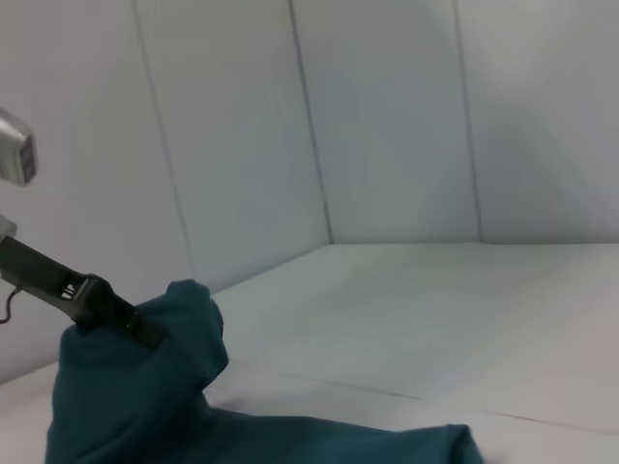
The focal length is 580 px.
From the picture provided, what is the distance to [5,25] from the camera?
0.889 metres

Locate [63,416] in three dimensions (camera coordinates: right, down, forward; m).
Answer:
(-0.212, 0.154, 0.498)

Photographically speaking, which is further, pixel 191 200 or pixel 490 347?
pixel 191 200

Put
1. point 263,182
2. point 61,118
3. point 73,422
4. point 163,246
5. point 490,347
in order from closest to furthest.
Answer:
point 73,422
point 490,347
point 61,118
point 163,246
point 263,182

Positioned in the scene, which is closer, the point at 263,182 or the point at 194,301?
the point at 194,301

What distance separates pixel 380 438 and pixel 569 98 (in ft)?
2.326

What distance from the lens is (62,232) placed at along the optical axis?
0.958 m

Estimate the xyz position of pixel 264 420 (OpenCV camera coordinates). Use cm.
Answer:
(-4.8, 17.9, 56.5)

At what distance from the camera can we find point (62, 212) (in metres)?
0.958

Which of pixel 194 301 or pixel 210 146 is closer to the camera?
pixel 194 301

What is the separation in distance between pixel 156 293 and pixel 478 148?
652mm

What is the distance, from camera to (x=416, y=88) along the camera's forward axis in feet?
3.724

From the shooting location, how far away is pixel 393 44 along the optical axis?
1.141 meters

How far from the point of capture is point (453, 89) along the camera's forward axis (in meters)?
1.087

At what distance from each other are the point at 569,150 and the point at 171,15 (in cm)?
74.3

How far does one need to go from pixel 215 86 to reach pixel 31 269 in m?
0.733

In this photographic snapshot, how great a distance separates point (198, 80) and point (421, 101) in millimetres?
431

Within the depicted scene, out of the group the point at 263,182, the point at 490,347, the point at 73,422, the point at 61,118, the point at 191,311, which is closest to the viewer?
the point at 73,422

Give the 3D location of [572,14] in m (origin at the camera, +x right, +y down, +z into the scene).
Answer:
(0.399, -0.340, 0.920)

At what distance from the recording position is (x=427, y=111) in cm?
113.4

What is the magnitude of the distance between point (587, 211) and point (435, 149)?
0.298 m

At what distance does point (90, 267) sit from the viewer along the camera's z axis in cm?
99.3

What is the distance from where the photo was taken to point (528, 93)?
3.280 ft
